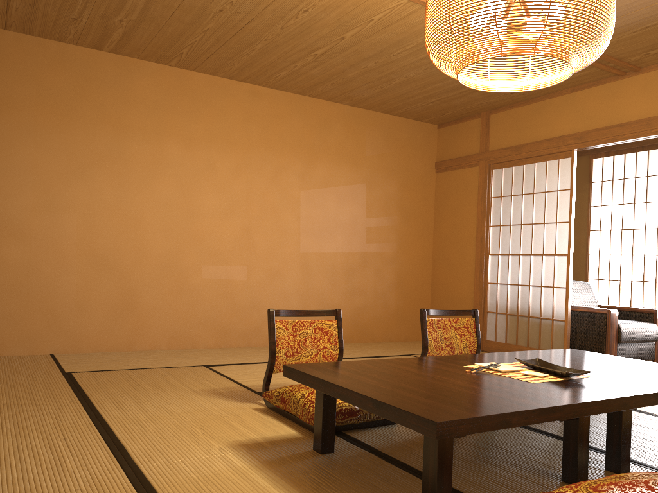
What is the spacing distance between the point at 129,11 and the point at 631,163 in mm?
9702

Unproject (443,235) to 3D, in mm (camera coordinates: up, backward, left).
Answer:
(257, -6461, -1293)

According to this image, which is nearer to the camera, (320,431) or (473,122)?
(320,431)

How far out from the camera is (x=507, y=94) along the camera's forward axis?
537 centimetres

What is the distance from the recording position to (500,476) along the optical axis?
7.34 feet

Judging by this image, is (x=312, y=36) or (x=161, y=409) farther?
(x=312, y=36)

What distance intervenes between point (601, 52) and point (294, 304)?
3819mm

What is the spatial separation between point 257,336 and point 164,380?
1.76 meters

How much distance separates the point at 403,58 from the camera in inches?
180

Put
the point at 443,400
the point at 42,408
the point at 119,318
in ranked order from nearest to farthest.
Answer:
the point at 443,400 < the point at 42,408 < the point at 119,318

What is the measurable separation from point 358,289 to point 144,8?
338cm

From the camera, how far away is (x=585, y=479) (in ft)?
7.18

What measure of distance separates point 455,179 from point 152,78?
3.32 meters

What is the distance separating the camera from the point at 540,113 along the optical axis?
5.39 meters

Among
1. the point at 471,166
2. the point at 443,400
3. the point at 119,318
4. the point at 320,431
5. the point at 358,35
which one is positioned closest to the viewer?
the point at 443,400

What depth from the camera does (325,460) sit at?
234 cm

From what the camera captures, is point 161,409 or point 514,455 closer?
point 514,455

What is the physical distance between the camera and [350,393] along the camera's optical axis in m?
2.04

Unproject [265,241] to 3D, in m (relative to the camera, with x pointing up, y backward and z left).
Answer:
(0.16, -5.50, 0.61)

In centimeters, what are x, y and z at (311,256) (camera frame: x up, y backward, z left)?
(1, -577, 17)

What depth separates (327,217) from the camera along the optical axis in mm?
5861

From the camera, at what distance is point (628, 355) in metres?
5.22

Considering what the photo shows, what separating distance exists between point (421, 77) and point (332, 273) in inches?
83.1
